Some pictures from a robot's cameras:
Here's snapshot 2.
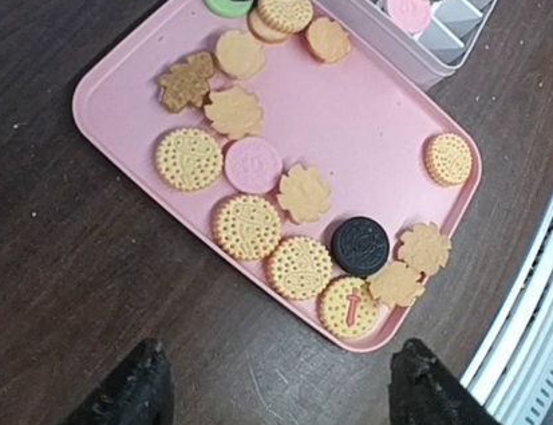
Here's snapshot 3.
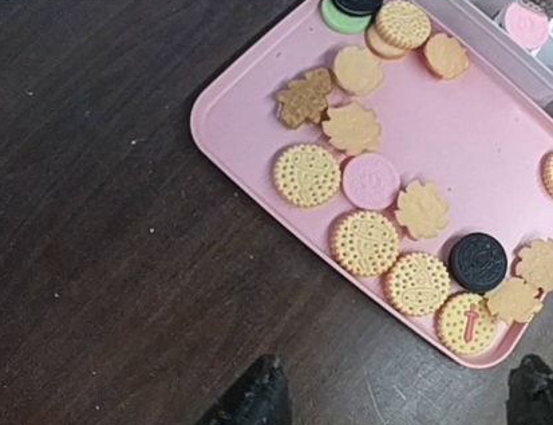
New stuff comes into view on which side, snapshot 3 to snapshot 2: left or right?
right
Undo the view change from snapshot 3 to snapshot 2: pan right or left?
left
